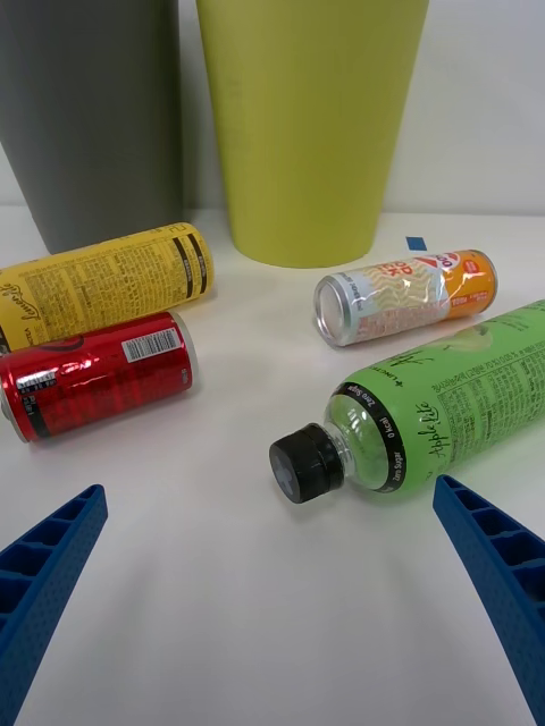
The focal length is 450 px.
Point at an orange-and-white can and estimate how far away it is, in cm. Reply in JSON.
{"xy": [404, 295], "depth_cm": 31.4}
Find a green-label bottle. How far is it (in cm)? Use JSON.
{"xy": [436, 408], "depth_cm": 19.9}
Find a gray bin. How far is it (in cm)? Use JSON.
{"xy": [91, 112], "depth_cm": 35.5}
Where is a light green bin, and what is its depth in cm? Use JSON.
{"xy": [310, 125], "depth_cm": 35.3}
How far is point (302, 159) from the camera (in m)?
0.37
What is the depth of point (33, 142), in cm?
36.4
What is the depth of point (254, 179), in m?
0.40
